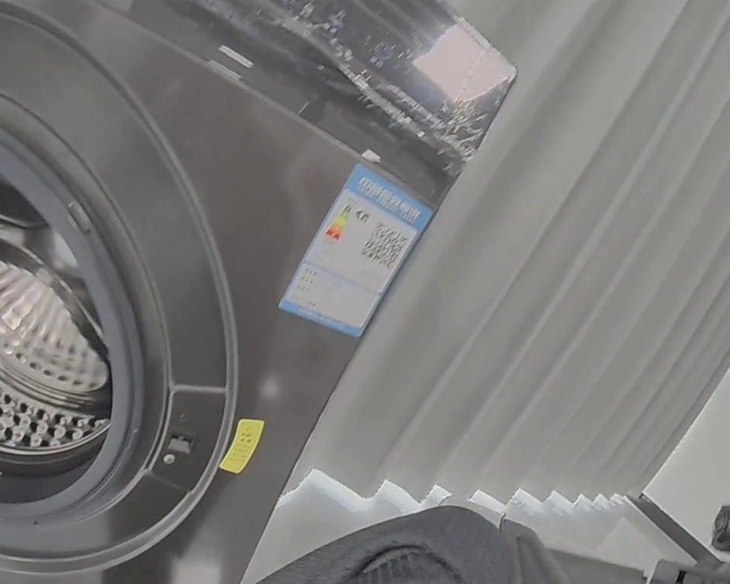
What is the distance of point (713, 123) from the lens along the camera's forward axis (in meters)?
0.855

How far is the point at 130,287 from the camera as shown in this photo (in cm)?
26.1

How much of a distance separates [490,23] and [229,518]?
0.870 meters

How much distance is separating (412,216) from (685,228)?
3.922 feet

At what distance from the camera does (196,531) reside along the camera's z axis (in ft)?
1.080

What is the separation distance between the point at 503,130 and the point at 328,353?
61.4cm

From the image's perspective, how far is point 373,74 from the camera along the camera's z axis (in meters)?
0.232

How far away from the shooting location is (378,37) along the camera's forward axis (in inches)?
8.99

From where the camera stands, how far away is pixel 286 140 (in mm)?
244

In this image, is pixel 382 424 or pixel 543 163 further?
pixel 382 424

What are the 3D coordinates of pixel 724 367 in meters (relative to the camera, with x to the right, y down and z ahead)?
(1.895, 0.395, 1.538)

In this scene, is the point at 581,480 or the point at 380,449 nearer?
the point at 380,449

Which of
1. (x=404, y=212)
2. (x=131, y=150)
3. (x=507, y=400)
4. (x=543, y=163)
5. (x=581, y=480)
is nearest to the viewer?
(x=131, y=150)

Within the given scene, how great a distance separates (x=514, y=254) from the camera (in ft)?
2.749

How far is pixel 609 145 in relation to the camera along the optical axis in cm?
83.4

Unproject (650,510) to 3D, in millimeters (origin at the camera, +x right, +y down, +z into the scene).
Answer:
(1549, 1265, 1661)

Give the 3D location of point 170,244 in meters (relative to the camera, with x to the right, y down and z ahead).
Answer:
(-0.125, -0.031, 0.254)

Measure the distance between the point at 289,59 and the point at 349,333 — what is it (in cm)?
18.8

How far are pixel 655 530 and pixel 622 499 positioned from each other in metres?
0.263

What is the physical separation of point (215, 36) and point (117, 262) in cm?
14.9

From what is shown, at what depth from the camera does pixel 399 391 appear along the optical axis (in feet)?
3.072

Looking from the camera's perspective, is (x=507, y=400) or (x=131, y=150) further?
(x=507, y=400)

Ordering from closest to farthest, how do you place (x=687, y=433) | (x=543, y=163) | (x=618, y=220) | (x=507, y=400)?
(x=543, y=163) → (x=618, y=220) → (x=507, y=400) → (x=687, y=433)
